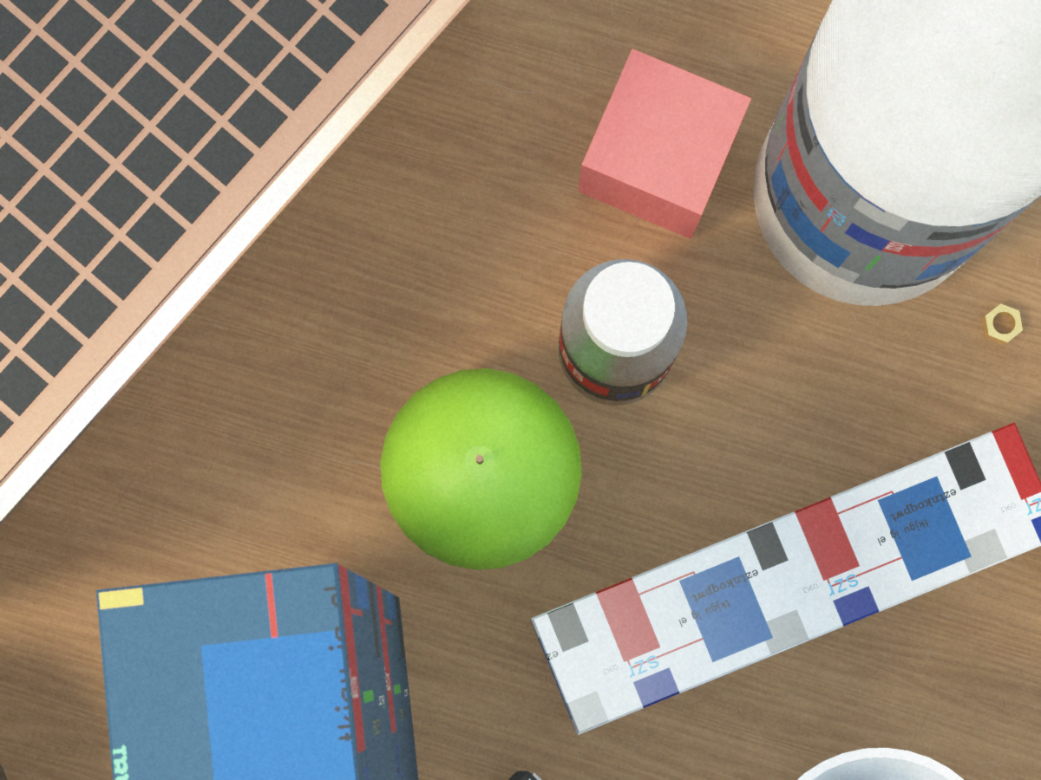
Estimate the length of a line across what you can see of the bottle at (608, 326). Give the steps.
Actual span ≈ 4.2 cm
Edge pixels: (565, 304), (674, 359)
Apparent span = √((674 - 565)² + (359 - 304)²) = 122 px
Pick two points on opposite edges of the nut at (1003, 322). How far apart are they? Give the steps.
Actual span ≈ 1.6 cm
Edge pixels: (985, 337), (1018, 311)
Apparent span = √((1018 - 985)² + (337 - 311)²) = 42 px
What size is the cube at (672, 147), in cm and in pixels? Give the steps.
Actual span ≈ 4.6 cm
Edge pixels: (602, 118), (720, 168)
Apparent span = √((720 - 602)² + (168 - 118)²) = 128 px
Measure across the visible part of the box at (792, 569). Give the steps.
Actual span ≈ 4.4 cm
Edge pixels: (772, 520), (819, 635)
Apparent span = √((819 - 772)² + (635 - 520)²) = 124 px
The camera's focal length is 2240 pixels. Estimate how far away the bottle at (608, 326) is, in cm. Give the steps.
Depth = focal length × actual span / apparent span = 2240 × 4.2 / 122 = 77.1 cm
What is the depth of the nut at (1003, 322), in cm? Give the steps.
Depth = focal length × actual span / apparent span = 2240 × 1.6 / 42 = 85.3 cm
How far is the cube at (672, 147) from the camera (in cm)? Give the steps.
Depth = focal length × actual span / apparent span = 2240 × 4.6 / 128 = 80.5 cm
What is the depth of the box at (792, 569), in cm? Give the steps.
Depth = focal length × actual span / apparent span = 2240 × 4.4 / 124 = 79.5 cm
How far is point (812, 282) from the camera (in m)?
0.831
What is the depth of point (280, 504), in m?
0.831
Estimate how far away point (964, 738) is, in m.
0.822
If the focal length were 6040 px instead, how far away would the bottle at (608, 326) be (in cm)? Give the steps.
Depth = focal length × actual span / apparent span = 6040 × 4.2 / 122 = 207.9 cm
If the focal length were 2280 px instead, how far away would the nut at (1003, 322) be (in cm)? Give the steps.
Depth = focal length × actual span / apparent span = 2280 × 1.6 / 42 = 86.9 cm
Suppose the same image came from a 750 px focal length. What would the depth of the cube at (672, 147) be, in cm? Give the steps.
Depth = focal length × actual span / apparent span = 750 × 4.6 / 128 = 27.0 cm
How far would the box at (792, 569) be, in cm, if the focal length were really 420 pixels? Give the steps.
Depth = focal length × actual span / apparent span = 420 × 4.4 / 124 = 14.9 cm
